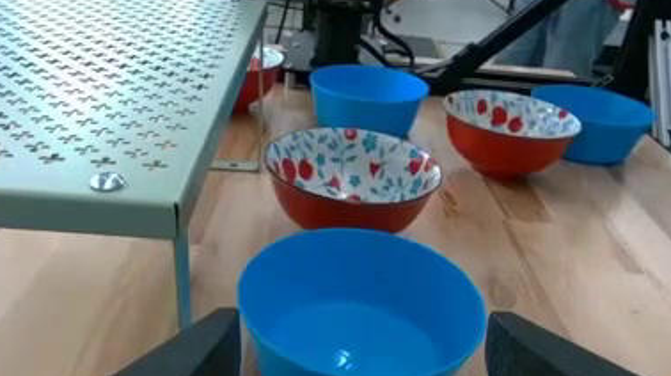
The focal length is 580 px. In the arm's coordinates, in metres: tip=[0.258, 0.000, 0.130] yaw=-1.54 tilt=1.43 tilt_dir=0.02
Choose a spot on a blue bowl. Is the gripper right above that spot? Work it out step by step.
Blue bowl: at (363, 325)
Where the gripper would land: below the picture
Offset right in the picture ≈ 0.024 m
Offset up in the picture ≈ 0.180 m
Picture right, in the arm's axes = (cos(yaw), sin(yaw)) = (cos(-1.54), sin(-1.54)) = (0.031, -1.000)
Picture up, in the arm's axes = (-sin(yaw), cos(yaw)) = (1.000, 0.031)
Move = offset right × picture right + offset up × picture up = 0.024 × (0.031, -1.000) + 0.180 × (1.000, 0.031) = (0.181, -0.018) m
Target = tip + move = (0.258, 0.000) + (0.181, -0.018) = (0.439, -0.018) m
Length of the move = √(0.181² + (-0.018)²) = 0.182 m
Lined up (within 0.02 m)? 0.182 ≥ 0.02, so no
